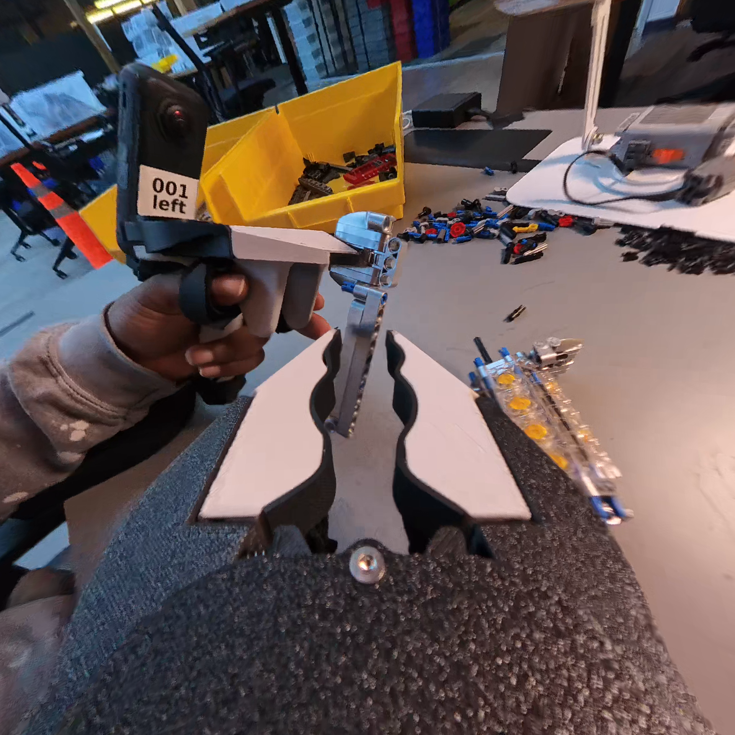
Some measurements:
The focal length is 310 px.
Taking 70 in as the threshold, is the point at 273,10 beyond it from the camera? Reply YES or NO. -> YES
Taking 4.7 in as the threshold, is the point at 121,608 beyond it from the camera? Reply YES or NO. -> NO
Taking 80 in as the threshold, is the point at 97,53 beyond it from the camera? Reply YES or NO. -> YES
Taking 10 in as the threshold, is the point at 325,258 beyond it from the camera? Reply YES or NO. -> NO
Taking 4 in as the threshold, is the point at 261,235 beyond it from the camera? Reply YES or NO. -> YES
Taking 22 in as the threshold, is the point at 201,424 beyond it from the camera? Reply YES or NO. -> NO
